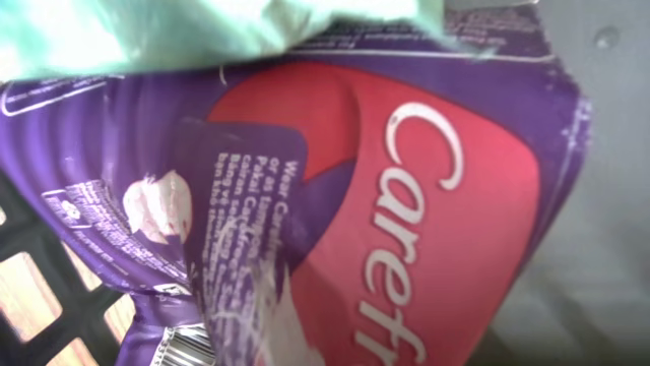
<question>Distance of pixel 596,193 from the lens in centimeters? Roughly is fine.</question>
<answer>11 centimetres</answer>
<question>Tell me the distance between pixel 116,333 and pixel 596,193. I need it in centimeters. Roughly is fine.</question>
<answer>18 centimetres</answer>
<question>Camera-to-pixel 63,243 range in centimeters? Roughly is fine.</question>
<answer>11 centimetres</answer>
<question>In terms of distance from the camera, does pixel 528,290 exceed pixel 612,53? (Y/N)</question>
<answer>Y</answer>
<question>Distance between pixel 63,243 and pixel 630,348 please
I need it in centimeters. Roughly is fine.</question>
<answer>21 centimetres</answer>
